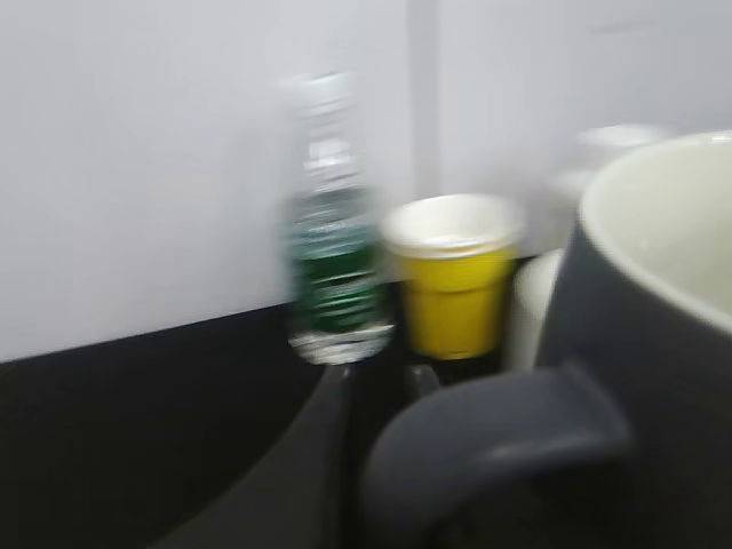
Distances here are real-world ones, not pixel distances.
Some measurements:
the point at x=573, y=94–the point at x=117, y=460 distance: 367 mm
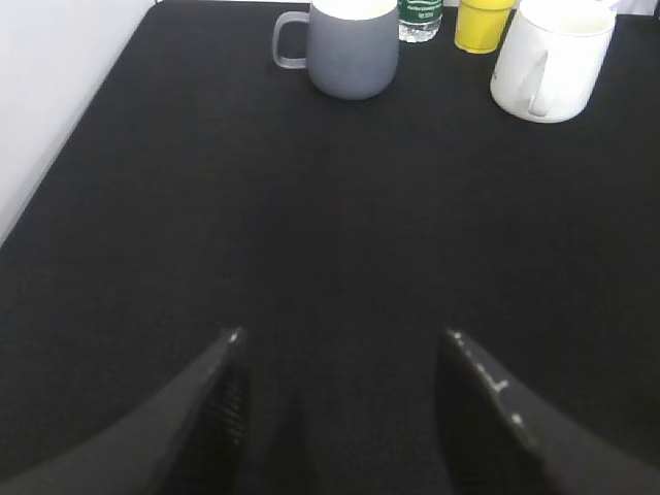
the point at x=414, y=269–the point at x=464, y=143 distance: 152 mm
